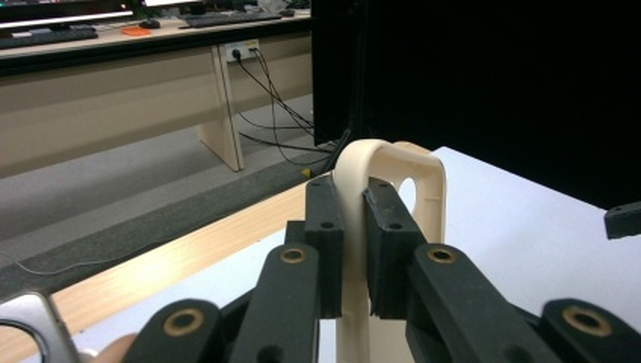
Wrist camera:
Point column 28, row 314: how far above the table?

5.5 inches.

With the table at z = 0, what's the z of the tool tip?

9.0 inches.

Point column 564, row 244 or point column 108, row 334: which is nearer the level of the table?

Point column 564, row 244.

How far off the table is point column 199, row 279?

0.6 inches.

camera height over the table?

11.6 inches.

